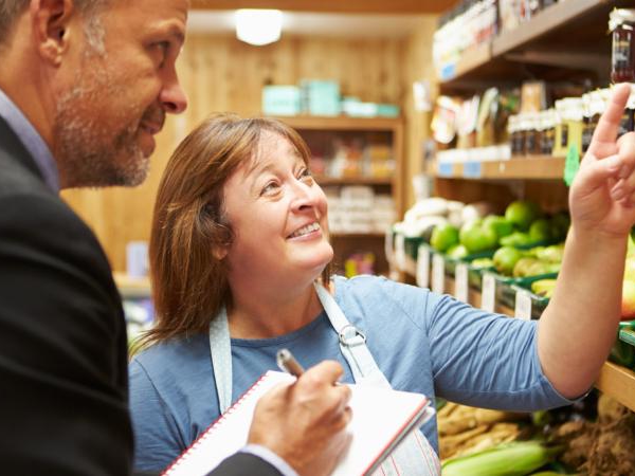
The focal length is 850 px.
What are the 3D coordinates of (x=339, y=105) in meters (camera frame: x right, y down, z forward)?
(0.19, -1.15, 7.41)

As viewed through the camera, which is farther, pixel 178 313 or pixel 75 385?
pixel 178 313

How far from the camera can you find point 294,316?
1763 mm

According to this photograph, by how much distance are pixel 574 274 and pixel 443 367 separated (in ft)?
1.32

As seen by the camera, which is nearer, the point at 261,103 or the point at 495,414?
the point at 495,414

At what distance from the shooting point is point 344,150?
24.5 feet

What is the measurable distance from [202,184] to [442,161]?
2.19 m

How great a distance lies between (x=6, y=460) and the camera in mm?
838

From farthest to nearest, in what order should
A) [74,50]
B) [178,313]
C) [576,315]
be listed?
1. [178,313]
2. [576,315]
3. [74,50]

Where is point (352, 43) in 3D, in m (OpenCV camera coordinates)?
(0.32, -1.77, 7.77)

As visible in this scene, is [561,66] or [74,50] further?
[561,66]

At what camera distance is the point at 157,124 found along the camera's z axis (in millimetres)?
1183

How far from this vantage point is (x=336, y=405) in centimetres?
118

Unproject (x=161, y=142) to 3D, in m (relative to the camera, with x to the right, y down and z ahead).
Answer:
(-1.39, -0.85, 7.67)

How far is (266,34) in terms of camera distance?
6295 millimetres

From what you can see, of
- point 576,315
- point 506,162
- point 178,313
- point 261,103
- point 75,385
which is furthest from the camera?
point 261,103

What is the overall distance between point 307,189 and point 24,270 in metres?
0.94

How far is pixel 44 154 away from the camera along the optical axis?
3.50ft

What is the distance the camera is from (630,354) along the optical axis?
1.56 meters

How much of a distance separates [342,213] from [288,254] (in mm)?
5689

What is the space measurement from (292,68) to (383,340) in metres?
6.32

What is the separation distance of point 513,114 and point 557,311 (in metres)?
1.67

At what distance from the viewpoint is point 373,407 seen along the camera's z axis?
133 centimetres
